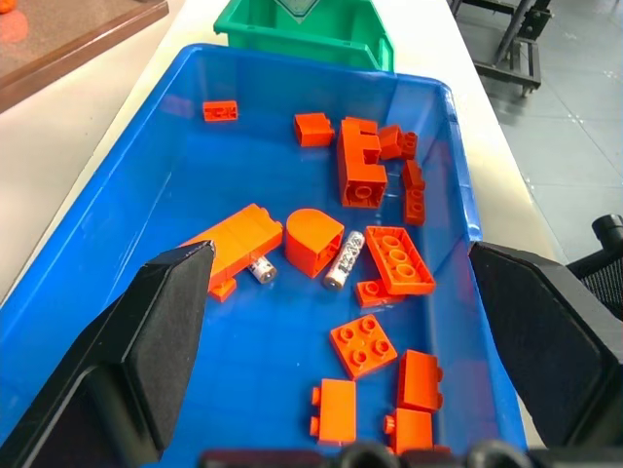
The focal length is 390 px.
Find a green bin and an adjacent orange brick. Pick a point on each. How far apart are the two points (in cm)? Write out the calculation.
Green bin: pixel (343, 31), depth ≈ 41.9 cm
Adjacent orange brick: pixel (362, 345), depth ≈ 21.8 cm
Gap in the image plane ≈ 28.8 cm
Depth gap = 41.9 − 21.8 = 20.1 cm
Total distance = √(gap in the image plane² + depth gap²) = √(28.8² + 20.1²) = 35.1 cm
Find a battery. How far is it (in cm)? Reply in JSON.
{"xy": [343, 265], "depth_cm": 24.6}
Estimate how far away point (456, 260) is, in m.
0.226
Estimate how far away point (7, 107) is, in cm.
33.3
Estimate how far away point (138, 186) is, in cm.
25.0
